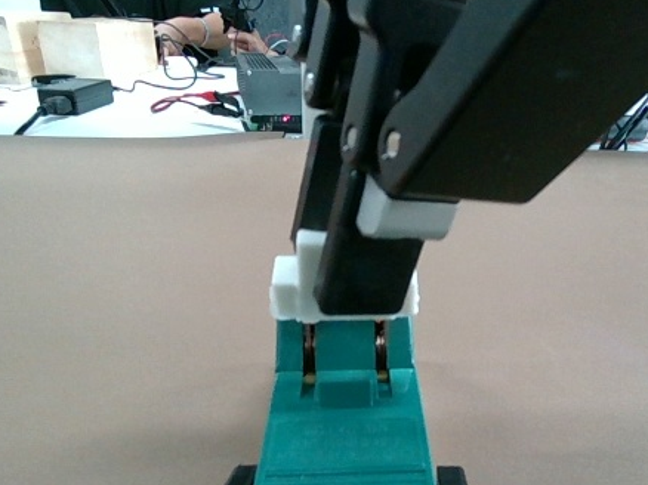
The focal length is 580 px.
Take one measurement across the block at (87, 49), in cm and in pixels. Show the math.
Actual size ≈ 19.9 cm
Endpoints: (42, 49), (156, 49)
Apparent size = 156 - 42 = 114 px
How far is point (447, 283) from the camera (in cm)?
29.9
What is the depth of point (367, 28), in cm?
10.5
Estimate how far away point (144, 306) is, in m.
0.264
